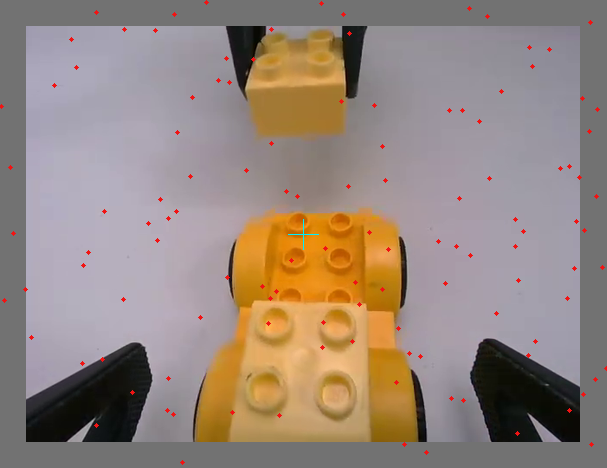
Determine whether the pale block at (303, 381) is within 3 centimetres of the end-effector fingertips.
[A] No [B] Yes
B
